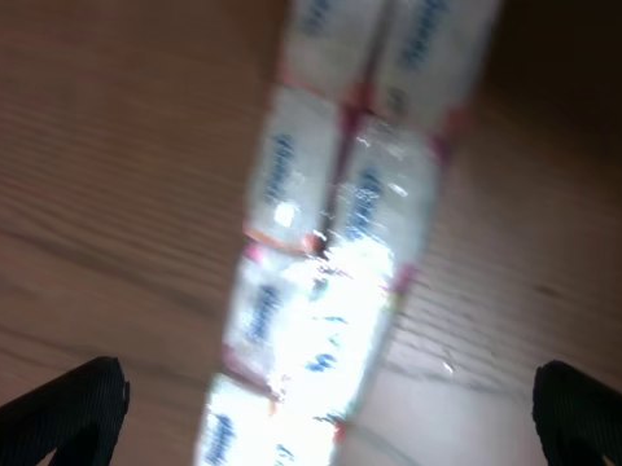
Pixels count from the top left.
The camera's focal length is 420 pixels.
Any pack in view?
yes

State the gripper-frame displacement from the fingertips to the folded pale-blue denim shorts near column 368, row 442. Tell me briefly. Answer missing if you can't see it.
missing

